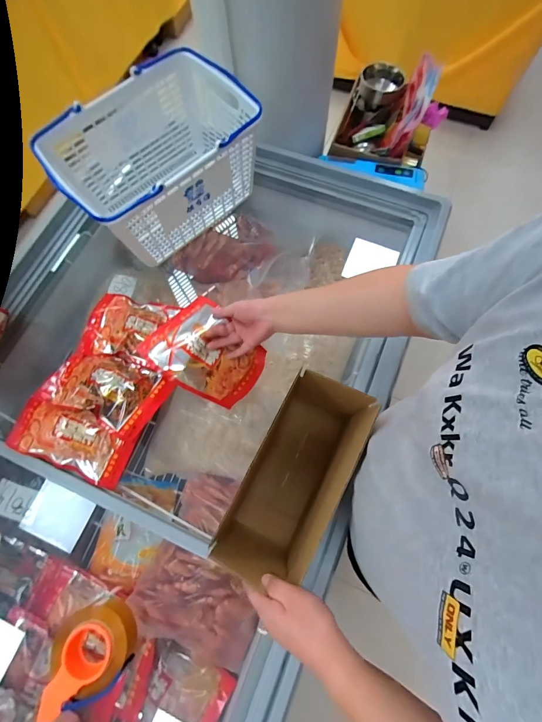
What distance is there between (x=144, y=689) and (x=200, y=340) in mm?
796

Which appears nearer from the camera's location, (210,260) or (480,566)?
(480,566)

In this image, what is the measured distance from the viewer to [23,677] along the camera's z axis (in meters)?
0.717

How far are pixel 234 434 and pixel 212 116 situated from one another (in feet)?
2.648

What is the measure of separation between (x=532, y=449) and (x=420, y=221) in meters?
0.806

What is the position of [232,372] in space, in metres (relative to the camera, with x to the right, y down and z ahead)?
(-0.080, 0.024, 0.683)

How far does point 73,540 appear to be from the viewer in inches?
32.68

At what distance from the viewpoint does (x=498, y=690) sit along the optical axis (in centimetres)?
19.7

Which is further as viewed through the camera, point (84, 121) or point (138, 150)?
point (138, 150)

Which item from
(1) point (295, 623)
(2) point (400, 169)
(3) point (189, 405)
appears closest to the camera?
(1) point (295, 623)

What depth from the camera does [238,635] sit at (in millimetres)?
730

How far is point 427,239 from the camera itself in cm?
86.4

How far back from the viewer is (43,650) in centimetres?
75.3

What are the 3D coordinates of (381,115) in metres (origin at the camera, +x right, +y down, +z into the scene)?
(0.396, -0.881, 1.176)

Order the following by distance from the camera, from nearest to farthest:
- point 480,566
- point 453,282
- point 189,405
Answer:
point 480,566 < point 453,282 < point 189,405

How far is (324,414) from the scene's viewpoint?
68.8 cm

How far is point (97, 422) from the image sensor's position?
0.701m

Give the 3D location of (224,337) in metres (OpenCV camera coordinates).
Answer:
(-0.092, -0.046, 0.650)

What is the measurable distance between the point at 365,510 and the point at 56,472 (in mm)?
637

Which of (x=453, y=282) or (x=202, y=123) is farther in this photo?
(x=202, y=123)

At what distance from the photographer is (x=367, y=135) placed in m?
1.148

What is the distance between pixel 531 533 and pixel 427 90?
1420mm

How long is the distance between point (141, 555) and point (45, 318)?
0.688 m
